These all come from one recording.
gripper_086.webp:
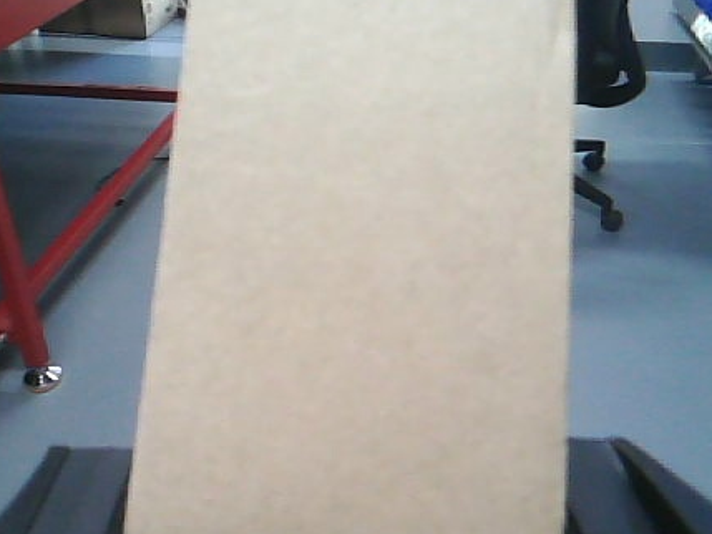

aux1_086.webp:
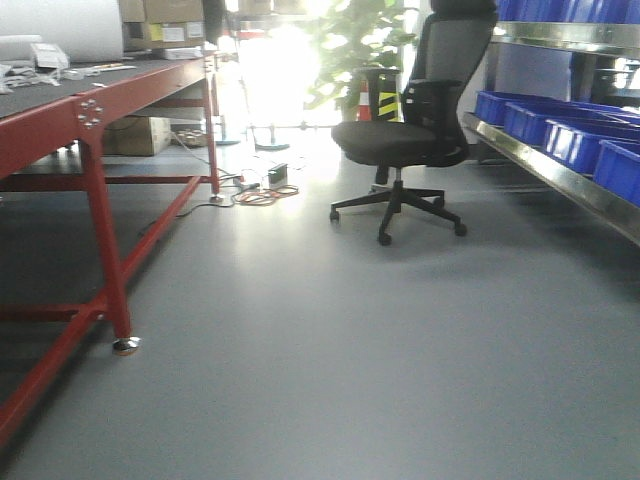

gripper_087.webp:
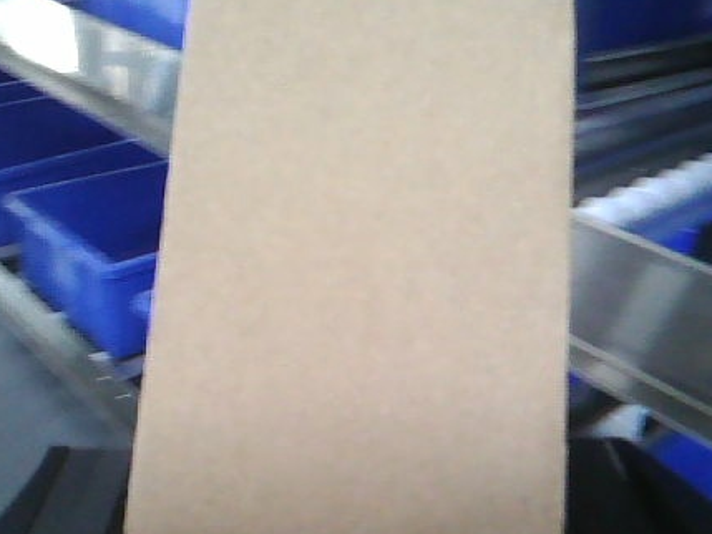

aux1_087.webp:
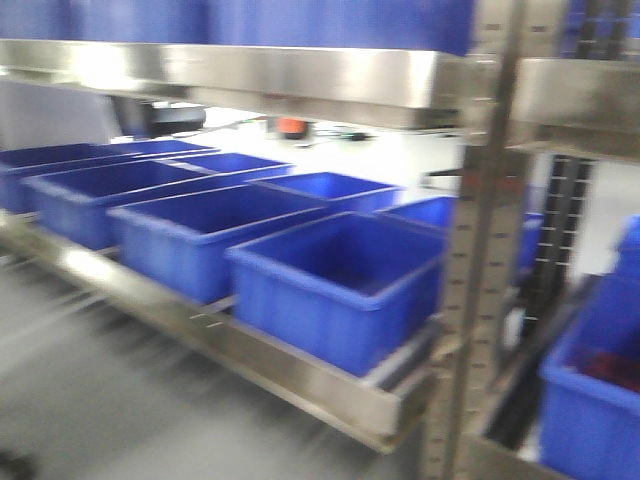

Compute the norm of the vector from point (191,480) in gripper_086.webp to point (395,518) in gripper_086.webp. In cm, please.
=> About 2 centimetres, straight-line.
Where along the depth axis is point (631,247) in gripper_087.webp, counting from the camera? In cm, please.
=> Roughly 48 centimetres.
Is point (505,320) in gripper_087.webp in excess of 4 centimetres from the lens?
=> Yep
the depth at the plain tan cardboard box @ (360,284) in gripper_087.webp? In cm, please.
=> About 9 centimetres from the camera.
